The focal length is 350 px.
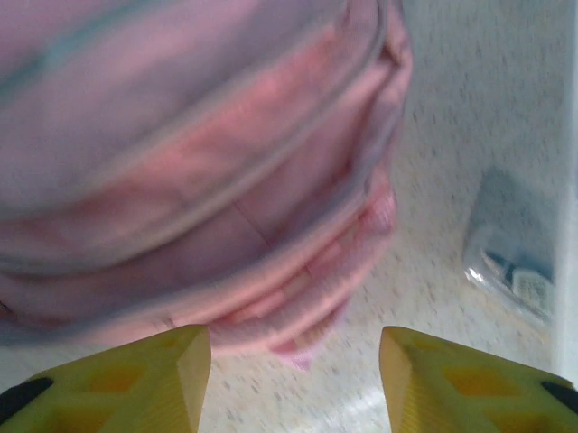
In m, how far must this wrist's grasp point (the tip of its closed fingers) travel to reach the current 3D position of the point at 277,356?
0.141

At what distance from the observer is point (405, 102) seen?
10.62 inches

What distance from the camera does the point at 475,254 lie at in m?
0.256

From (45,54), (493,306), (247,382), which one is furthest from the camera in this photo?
(493,306)

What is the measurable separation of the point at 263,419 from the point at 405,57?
8.89 inches

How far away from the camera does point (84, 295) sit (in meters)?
0.154

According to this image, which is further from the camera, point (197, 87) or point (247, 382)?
point (247, 382)

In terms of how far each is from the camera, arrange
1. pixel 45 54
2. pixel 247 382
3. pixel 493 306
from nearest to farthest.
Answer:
pixel 45 54 → pixel 247 382 → pixel 493 306

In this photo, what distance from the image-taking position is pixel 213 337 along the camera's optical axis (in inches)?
6.41

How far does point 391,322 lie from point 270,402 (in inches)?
3.71

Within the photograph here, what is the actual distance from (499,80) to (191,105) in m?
0.263

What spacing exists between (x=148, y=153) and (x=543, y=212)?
28.6 cm

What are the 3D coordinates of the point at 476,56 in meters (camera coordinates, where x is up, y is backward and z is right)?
(0.132, -0.288, 0.155)

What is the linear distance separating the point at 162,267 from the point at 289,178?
7.2 centimetres

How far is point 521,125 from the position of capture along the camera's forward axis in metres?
0.282

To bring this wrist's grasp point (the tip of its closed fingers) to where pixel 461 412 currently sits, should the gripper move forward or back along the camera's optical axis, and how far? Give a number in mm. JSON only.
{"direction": "back", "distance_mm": 39}

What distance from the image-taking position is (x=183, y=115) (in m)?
0.150

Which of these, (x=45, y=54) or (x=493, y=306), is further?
(x=493, y=306)

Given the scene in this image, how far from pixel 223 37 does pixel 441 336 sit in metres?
0.228

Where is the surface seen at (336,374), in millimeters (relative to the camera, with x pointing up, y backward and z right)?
(-103, -226, 31)

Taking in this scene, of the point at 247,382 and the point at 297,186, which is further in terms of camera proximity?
the point at 247,382

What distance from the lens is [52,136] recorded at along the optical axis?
0.476ft

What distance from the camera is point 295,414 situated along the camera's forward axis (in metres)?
0.218

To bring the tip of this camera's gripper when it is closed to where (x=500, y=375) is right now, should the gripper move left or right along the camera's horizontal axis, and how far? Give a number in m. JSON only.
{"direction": "right", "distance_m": 0.039}

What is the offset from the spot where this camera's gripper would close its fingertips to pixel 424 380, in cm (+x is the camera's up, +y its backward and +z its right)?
(0.4, 2.9, 2.4)

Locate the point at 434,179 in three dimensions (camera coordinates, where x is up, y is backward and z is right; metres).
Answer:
(0.028, -0.262, 0.109)

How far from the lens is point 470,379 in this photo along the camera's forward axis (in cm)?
7.1
